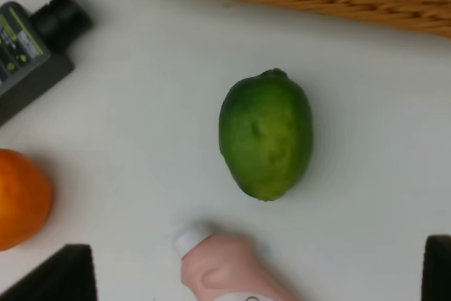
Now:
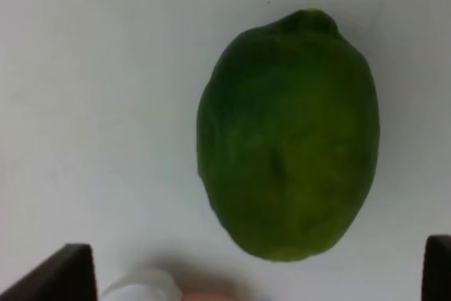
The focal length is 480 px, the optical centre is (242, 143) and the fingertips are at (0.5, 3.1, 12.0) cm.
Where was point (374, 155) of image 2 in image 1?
[309, 133]
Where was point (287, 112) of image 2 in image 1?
[258, 102]
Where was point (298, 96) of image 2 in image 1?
[263, 95]
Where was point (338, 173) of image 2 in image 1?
[285, 131]
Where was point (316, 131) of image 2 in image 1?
[272, 110]
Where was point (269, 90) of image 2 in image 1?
[249, 92]
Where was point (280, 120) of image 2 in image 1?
[254, 106]
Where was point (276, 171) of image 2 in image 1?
[253, 130]
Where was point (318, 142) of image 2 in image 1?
[274, 115]
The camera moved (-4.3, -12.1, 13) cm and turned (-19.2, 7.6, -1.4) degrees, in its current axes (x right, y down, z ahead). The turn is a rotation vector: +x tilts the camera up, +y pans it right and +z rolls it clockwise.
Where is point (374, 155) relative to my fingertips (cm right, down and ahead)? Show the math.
Same point in image 1: (309, 133)
Lens distortion: small
Corrected for the turn = (309, 133) rotated by (19.2, -7.6, 1.4) degrees = (249, -34)
Shift in y = -34 - 155 = -189 px
Pixels from centre = -34 - 143 = -177 px
Depth = (focal length · move down - pixels from centre · move ahead) / shift = (480 · (-12.1) - (-177) · 13) / (-189) = (-5808 - (-2301)) / (-189) = -3507 / (-189) = 18.6 cm
Right of the camera = (x - centre x) · depth / focal length = (374 - 242) · 18.6 / 480 = 5.1 cm
Down from the camera = (y - centre y) · depth / focal length = (155 - 143) · 18.6 / 480 = 0.5 cm
Offset = (right, down, depth) - fingertips = (5.1, 0.5, 18.6) - (0.5, 3.1, 12.0) = (4.6, -2.6, 6.6) cm
Would the fingertips close on that exact spot? no
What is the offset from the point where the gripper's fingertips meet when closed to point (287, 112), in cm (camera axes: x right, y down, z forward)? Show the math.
Same point in image 1: (258, 102)
Lens distortion: small
Corrected for the turn = (258, 102) rotated by (19.2, -7.6, 1.4) degrees = (195, -73)
Shift in y = -73 - 112 = -185 px
Pixels from centre = -73 - 143 = -216 px
Depth = (focal length · move down - pixels from centre · move ahead) / shift = (480 · (-12.1) - (-216) · 13) / (-185) = (-5808 - (-2808)) / (-185) = -3000 / (-185) = 16.2 cm
Right of the camera = (x - centre x) · depth / focal length = (287 - 242) · 16.2 / 480 = 1.5 cm
Down from the camera = (y - centre y) · depth / focal length = (112 - 143) · 16.2 / 480 = -1.0 cm
Offset = (right, down, depth) - fingertips = (1.5, -1.0, 16.2) - (0.5, 3.1, 12.0) = (1.0, -4.1, 4.2) cm
Would the fingertips close on that exact spot? no
